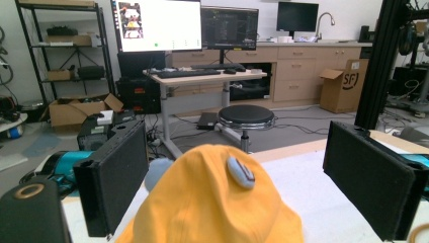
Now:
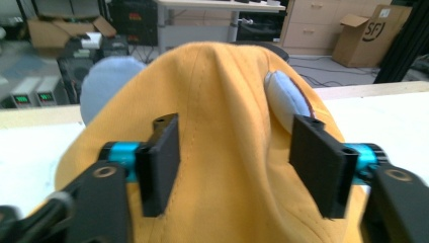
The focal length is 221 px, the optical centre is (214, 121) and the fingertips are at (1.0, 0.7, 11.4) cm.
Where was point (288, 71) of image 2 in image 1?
[239, 154]
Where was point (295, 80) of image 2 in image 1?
[240, 160]
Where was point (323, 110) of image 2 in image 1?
[261, 171]
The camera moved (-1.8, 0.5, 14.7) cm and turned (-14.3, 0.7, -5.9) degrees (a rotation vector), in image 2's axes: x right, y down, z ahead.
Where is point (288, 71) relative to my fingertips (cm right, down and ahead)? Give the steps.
In image 1: (239, 154)
Lens distortion: small
Corrected for the turn = (239, 154) rotated by (14.3, -0.7, 5.9) degrees = (235, 101)
Disparity in x = 235 - 288 = -53 px
Pixels from centre = 235 - 214 = 21 px
Depth = (focal length × move right - pixels from centre × move ahead) / disparity = (221 × (-1.8) - 21 × 14.7) / (-53) = (-397.8 - 308.7) / (-53) = -706.5 / (-53) = 13.3 cm
Right of the camera = (x - centre x) × depth / focal length = (288 - 214) × 13.3 / 221 = 4.5 cm
Down from the camera = (y - centre y) × depth / focal length = (71 - 121) × 13.3 / 221 = -3.0 cm
From the fingertips = (right, down, depth) - fingertips = (4.5, -3.0, 13.3) - (1.0, 0.7, 11.4) = (3.5, -3.7, 1.9) cm
Between the fingers? no
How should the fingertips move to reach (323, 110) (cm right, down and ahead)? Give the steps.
In image 1: (261, 171)
Lens distortion: small
Corrected for the turn = (261, 171) rotated by (14.3, -0.7, 5.9) degrees = (255, 119)
Disparity in x = 255 - 323 = -68 px
Pixels from centre = 255 - 214 = 41 px
Depth = (focal length × move right - pixels from centre × move ahead) / disparity = (221 × (-1.8) - 41 × 14.7) / (-68) = (-397.8 - 602.7) / (-68) = -1000.5 / (-68) = 14.7 cm
Right of the camera = (x - centre x) × depth / focal length = (323 - 214) × 14.7 / 221 = 7.3 cm
Down from the camera = (y - centre y) × depth / focal length = (110 - 121) × 14.7 / 221 = -0.7 cm
From the fingertips = (right, down, depth) - fingertips = (7.3, -0.7, 14.7) - (1.0, 0.7, 11.4) = (6.3, -1.4, 3.3) cm
Between the fingers? no
